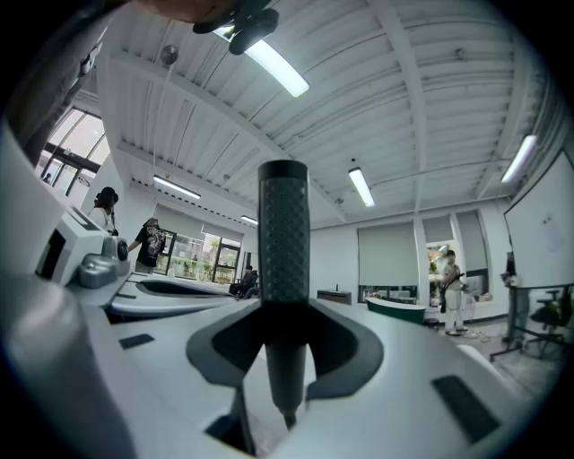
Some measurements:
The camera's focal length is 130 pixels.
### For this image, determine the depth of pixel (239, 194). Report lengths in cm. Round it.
318 centimetres

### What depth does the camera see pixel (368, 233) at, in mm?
3326 millimetres

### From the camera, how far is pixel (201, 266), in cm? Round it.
420 centimetres

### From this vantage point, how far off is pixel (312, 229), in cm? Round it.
435 centimetres

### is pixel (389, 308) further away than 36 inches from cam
yes

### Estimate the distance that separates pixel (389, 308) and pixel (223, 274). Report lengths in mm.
5125 millimetres

